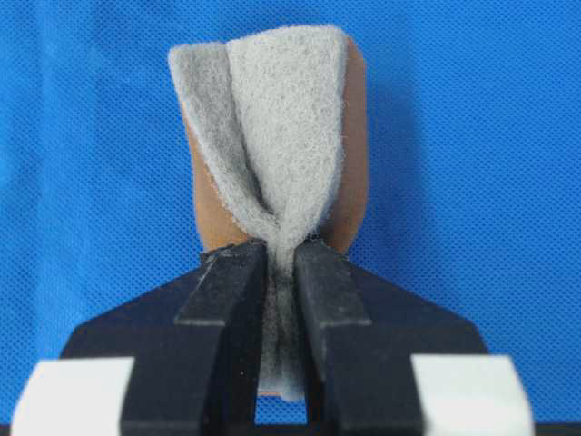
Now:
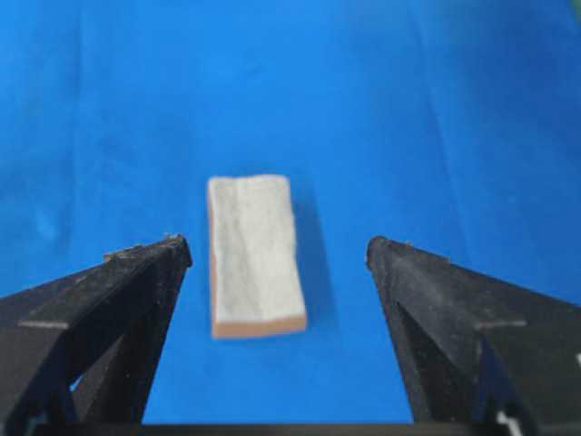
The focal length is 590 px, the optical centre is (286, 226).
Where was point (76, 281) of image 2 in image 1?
on the gripper
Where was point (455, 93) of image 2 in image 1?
out of view
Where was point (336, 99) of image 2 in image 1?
out of view
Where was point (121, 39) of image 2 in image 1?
out of view
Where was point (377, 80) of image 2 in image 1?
out of view
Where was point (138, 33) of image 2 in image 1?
out of view
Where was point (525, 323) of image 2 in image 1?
on the gripper
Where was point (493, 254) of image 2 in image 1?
out of view
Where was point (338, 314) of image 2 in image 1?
out of view
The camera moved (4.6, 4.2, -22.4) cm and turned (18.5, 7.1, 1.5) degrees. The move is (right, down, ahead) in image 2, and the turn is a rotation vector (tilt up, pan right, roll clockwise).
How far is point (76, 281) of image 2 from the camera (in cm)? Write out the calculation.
In image 1: it moves with the camera, so can't triangulate
Depth by eye: about 10.7 cm
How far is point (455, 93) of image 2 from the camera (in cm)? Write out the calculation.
In image 1: out of view, so can't triangulate
Depth by eye: about 50.7 cm
